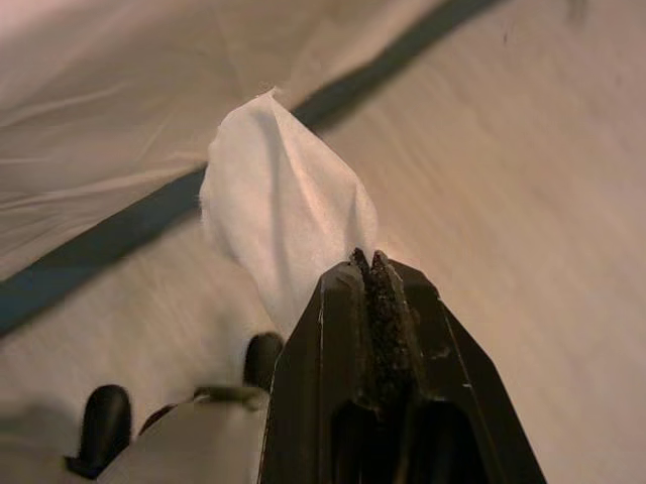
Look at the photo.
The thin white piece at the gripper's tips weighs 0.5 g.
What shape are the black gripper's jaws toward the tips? tapered, narrowing to the tips
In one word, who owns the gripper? unknown
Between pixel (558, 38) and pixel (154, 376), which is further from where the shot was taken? pixel (558, 38)
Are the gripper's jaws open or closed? closed, or nearly so
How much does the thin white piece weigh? 0.5 g
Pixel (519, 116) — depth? 82.5 centimeters
